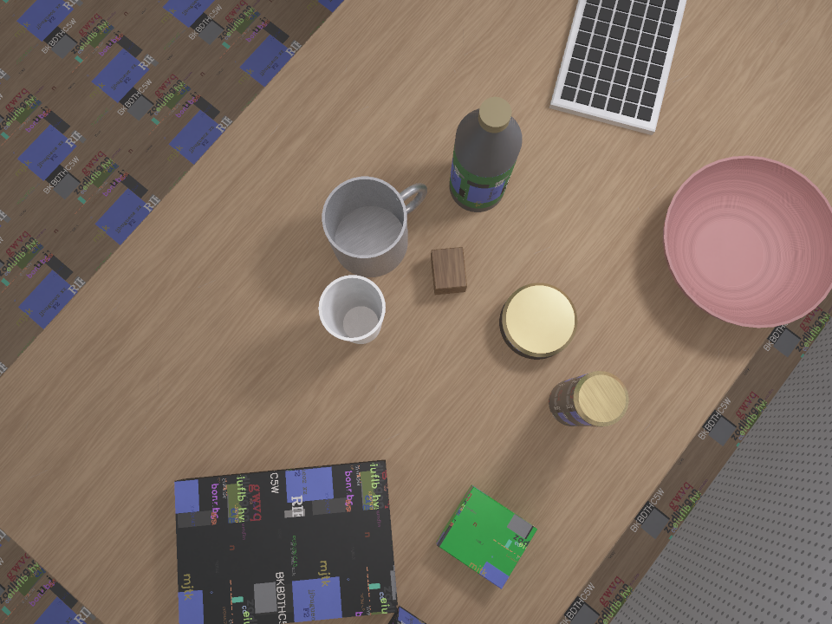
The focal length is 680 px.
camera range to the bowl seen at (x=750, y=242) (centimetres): 80.9
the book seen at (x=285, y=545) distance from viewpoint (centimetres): 72.9
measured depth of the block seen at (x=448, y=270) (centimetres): 77.3
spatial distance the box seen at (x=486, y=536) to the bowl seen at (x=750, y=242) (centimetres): 46.3
